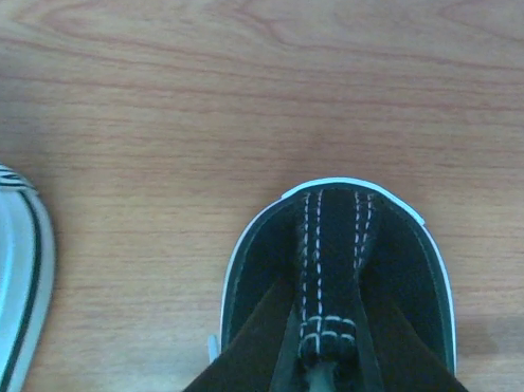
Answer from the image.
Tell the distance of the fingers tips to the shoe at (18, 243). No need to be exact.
Roughly 3 in
